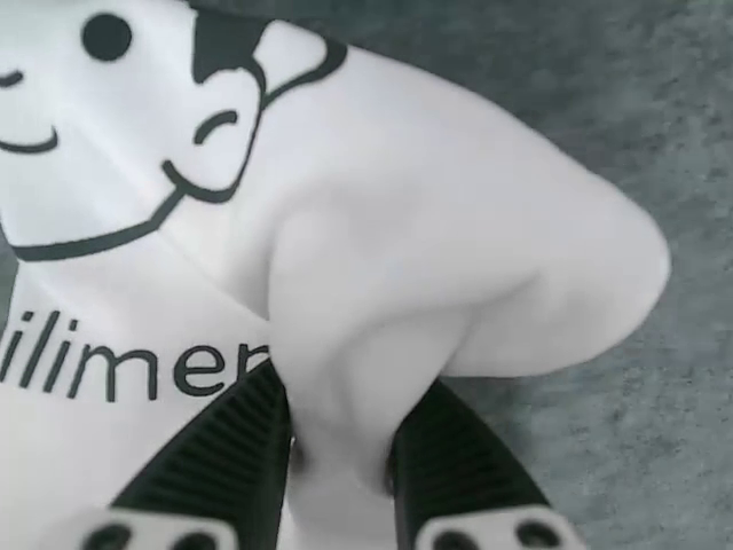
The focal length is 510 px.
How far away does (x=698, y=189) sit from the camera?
0.164 m

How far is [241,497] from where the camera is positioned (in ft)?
0.275

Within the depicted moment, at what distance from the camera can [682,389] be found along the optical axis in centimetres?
17.7

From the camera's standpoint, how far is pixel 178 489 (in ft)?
0.272

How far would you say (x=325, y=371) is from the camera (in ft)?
0.387

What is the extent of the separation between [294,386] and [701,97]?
0.485ft

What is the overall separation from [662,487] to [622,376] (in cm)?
4.7

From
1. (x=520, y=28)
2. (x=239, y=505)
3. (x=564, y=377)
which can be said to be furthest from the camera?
(x=564, y=377)

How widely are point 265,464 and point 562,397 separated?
0.375 feet

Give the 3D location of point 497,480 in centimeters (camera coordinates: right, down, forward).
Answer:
(2.0, 3.4, 8.7)

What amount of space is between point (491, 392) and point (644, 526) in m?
0.081

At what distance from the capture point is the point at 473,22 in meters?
0.144

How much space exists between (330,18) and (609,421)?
6.05 inches

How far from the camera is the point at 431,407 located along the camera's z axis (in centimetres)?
10.7

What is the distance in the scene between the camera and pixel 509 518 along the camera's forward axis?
2.99 inches

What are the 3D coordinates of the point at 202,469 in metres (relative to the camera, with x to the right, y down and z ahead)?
(-0.030, 0.033, 0.087)

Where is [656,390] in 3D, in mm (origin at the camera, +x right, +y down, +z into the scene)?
(95, 39, 176)

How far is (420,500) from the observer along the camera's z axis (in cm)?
8.4

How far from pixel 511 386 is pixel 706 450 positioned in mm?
79

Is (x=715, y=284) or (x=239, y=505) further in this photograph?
(x=715, y=284)

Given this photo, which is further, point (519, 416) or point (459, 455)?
point (519, 416)

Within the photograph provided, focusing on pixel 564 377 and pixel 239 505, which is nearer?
pixel 239 505

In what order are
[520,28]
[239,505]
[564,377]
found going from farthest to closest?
[564,377] → [520,28] → [239,505]
